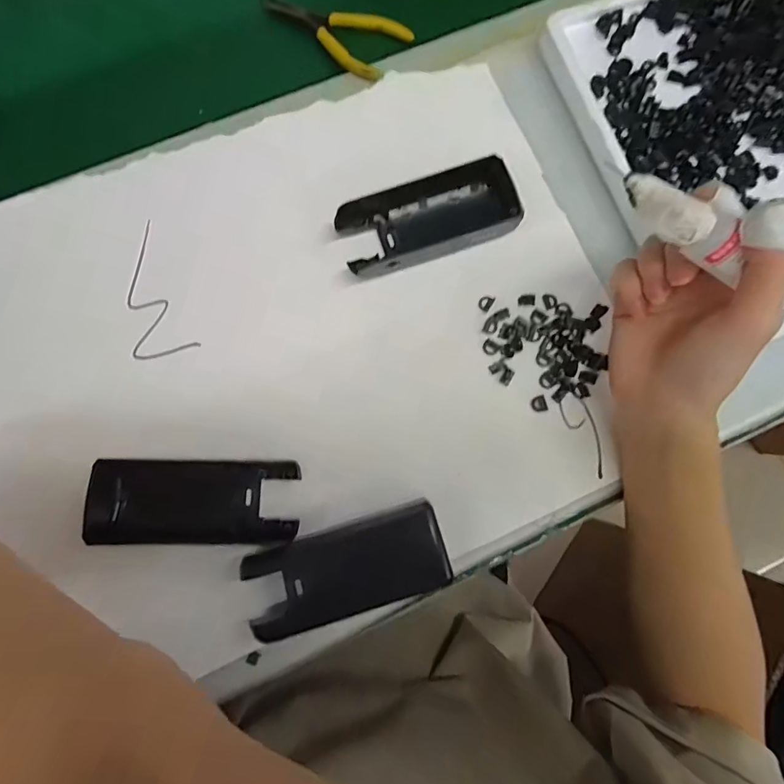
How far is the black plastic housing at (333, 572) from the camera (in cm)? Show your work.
Opposite edges: (249, 624), (448, 559)
Physical span ≈ 11.1 cm
Apparent span = sqrt((448 - 249)^2 + (624 - 559)^2) = 209 px
Focal length ≈ 470 px
Distance = focal length * physical span / apparent span = 470 * 11.1 / 209 = 25.0 cm
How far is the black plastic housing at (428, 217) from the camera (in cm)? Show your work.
Opposite edges: (337, 232), (511, 176)
Physical span ≈ 11.6 cm
Apparent span = sqrt((511 - 337)^2 + (232 - 176)^2) = 183 px
Distance = focal length * physical span / apparent span = 470 * 11.6 / 183 = 29.8 cm
